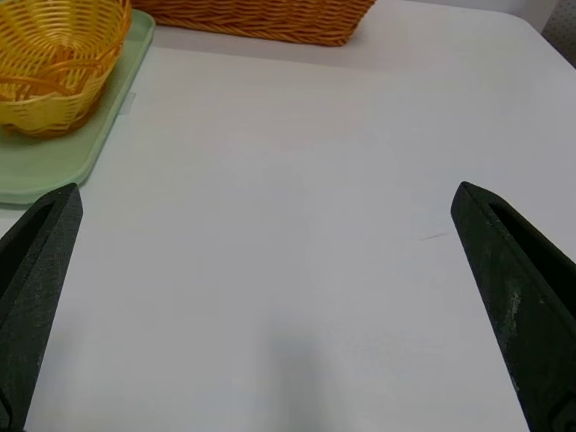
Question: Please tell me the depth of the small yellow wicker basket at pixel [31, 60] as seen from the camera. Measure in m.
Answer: Around 0.326 meters

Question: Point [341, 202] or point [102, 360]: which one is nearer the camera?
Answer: Point [102, 360]

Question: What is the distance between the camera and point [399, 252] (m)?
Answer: Around 0.265 meters

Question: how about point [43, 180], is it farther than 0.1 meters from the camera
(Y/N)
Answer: Y

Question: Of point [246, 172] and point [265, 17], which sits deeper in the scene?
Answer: Point [265, 17]

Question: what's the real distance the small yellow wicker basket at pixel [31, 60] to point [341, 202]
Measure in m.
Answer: Around 0.239 meters

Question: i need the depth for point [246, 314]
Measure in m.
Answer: Around 0.218 meters

